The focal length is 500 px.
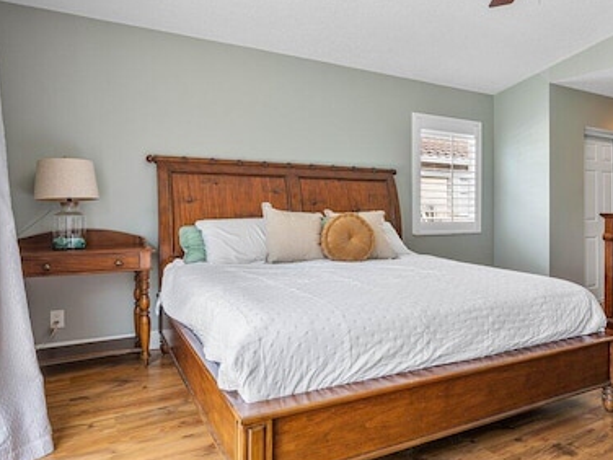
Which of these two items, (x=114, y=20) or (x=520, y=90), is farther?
(x=520, y=90)

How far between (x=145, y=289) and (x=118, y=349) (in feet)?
1.90

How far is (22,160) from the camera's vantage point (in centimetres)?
367

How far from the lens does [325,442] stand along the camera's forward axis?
6.44 feet

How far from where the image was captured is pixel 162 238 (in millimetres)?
3948

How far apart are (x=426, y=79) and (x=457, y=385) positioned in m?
3.53

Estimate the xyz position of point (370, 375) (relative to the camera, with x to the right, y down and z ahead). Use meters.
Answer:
(0.27, 0.59, 2.07)

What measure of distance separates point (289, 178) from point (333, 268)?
1.26 m

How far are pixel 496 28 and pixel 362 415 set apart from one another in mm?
3351

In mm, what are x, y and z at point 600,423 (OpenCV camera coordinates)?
(1549, 1014, 2530)

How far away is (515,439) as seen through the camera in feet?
7.98

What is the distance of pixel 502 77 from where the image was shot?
193 inches

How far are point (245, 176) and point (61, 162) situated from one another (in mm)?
1310

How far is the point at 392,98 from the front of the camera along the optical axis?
189 inches

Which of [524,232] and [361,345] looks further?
[524,232]

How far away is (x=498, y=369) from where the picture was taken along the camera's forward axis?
2.27 m

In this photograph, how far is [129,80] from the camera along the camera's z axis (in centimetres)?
389

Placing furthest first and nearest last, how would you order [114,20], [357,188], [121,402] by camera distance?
1. [357,188]
2. [114,20]
3. [121,402]

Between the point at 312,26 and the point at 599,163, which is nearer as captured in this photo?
the point at 312,26

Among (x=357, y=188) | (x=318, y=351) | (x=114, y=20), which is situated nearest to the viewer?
(x=318, y=351)

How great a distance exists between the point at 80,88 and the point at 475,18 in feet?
9.87

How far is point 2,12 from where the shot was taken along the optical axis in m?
3.59

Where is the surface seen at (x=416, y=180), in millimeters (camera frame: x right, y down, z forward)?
(1118, -504, 4921)
